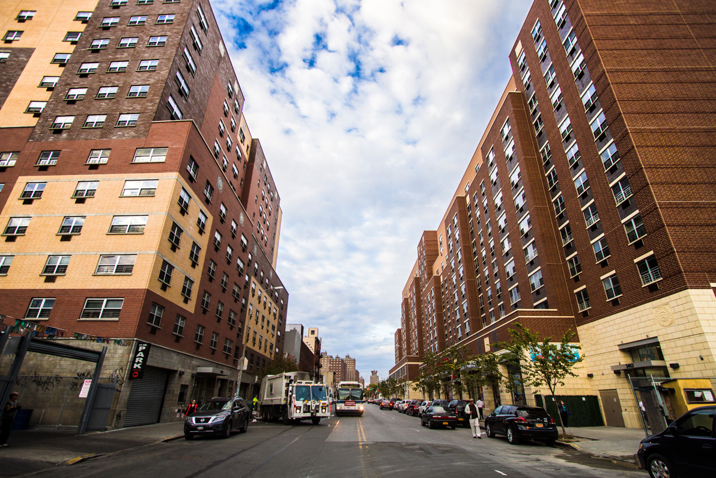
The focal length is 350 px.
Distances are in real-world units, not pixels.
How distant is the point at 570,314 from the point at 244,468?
31246mm

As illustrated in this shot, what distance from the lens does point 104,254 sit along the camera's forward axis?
22.5 meters

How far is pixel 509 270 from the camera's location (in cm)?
4138

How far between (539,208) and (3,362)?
139 feet

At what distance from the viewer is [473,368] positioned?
36.2 m

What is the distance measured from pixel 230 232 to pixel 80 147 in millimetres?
14636

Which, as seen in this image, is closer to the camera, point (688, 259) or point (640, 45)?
point (688, 259)

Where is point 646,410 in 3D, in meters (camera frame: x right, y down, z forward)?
(11.89, 7.07, 14.21)

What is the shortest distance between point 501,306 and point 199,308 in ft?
114

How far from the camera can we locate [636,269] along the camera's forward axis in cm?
2303

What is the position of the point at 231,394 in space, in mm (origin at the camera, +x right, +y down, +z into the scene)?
(-13912, 17118, 37969)

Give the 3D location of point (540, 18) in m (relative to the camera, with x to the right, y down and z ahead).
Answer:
(19.13, -23.00, 36.09)

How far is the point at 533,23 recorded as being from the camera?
3775 centimetres

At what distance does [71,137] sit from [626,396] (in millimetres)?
44491

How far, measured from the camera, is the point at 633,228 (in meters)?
23.4

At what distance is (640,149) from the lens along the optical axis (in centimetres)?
2305

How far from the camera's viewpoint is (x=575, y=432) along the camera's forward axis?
2070cm

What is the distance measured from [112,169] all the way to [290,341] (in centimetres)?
5758

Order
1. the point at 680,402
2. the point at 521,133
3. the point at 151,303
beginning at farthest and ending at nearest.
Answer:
1. the point at 521,133
2. the point at 151,303
3. the point at 680,402

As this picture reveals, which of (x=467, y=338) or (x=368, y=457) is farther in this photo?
(x=467, y=338)

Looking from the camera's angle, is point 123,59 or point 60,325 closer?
point 60,325

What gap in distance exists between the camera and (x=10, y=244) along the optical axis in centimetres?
2312

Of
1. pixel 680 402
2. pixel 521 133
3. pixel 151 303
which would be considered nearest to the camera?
pixel 680 402
